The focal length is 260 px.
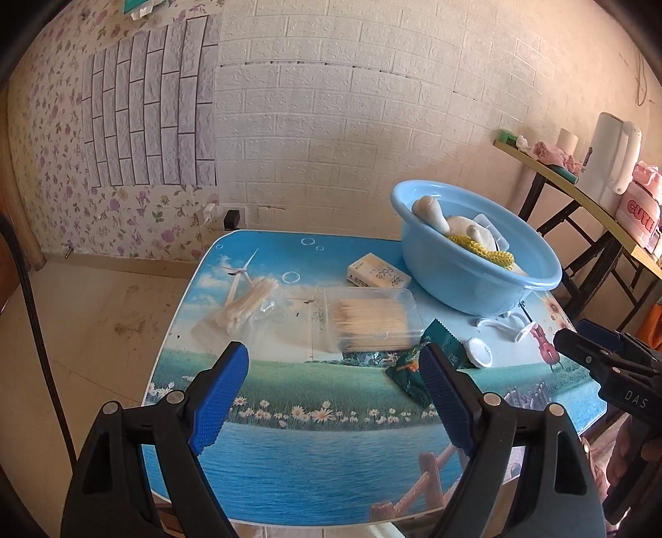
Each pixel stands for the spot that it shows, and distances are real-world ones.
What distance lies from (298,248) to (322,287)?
0.273 ft

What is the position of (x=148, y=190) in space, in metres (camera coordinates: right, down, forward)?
(-0.679, -0.320, 0.718)

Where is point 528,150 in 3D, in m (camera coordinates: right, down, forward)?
(0.578, -0.372, 0.516)

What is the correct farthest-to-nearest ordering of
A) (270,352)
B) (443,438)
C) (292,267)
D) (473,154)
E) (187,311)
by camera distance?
(473,154) > (292,267) > (187,311) > (270,352) > (443,438)

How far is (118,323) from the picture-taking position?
75.8 cm

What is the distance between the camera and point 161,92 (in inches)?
19.47

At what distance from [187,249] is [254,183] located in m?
0.419

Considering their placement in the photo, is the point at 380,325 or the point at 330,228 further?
the point at 330,228

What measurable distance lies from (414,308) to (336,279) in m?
0.100

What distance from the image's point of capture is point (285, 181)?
2.433 feet

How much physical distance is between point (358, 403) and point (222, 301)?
173mm

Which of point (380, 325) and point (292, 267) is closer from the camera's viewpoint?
point (380, 325)

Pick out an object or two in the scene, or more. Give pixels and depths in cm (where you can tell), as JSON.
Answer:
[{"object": "small table", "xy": [290, 464], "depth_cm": 14.4}, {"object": "green snack packet", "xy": [418, 364]}, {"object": "round white lid", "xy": [480, 352], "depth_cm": 22.4}, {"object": "side shelf", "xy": [579, 195]}, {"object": "light blue basin", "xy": [488, 286], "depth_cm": 22.4}, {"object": "white kettle", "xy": [608, 153]}]

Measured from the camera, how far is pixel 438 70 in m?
0.494

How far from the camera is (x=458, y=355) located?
0.738ft

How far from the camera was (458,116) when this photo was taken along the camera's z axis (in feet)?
1.920

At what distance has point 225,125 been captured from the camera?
608mm

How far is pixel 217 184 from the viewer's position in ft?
2.410
